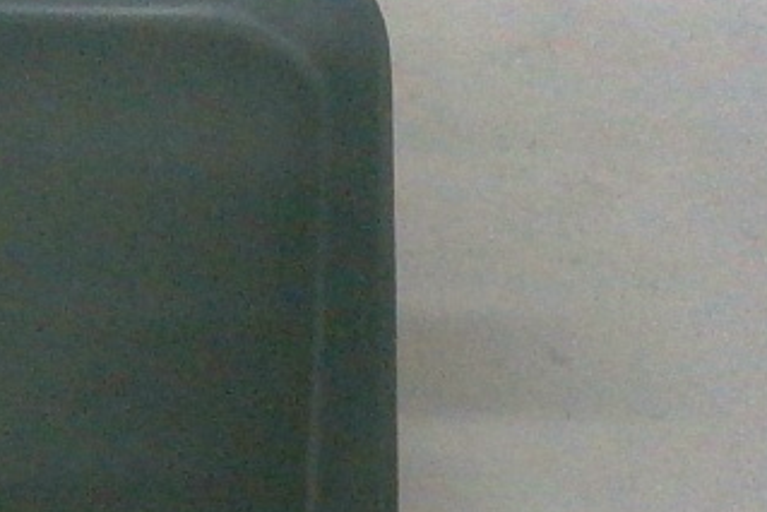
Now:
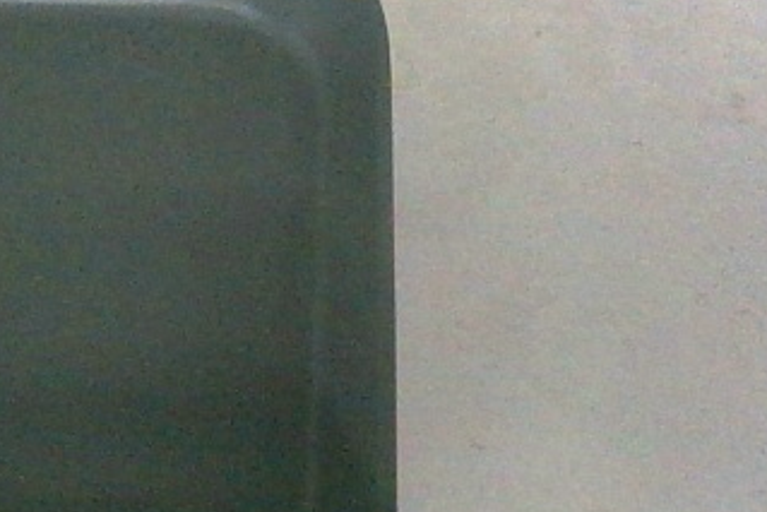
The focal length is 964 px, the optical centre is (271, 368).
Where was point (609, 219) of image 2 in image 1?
[707, 78]
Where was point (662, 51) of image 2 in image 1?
out of view
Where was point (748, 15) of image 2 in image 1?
out of view
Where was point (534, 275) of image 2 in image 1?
[616, 141]
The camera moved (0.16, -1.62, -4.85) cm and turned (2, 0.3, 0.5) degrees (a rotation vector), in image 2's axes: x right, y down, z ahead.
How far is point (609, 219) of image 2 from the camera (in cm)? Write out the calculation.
Match in image 1: (707, 78)
Lens distortion: small
With the camera's turn undone = (707, 78) rotated by (-2, -0.3, -0.5) degrees = (694, 111)
Parallax in y = 111 − 219 = -108 px
Pixels from centre = 111 − 368 = -257 px
Depth = (focal length × move down − pixels from centre × move ahead) / parallax = (964 × (-1.62) − (-257) × (-4.85)) / (-108) = (-1561.68 − 1246.45) / (-108) = -2808.13 / (-108) = 26.0 cm
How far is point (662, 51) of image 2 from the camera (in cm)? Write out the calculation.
Match in image 1: out of view, so can't triangulate
Estimated depth ≈ 29.0 cm
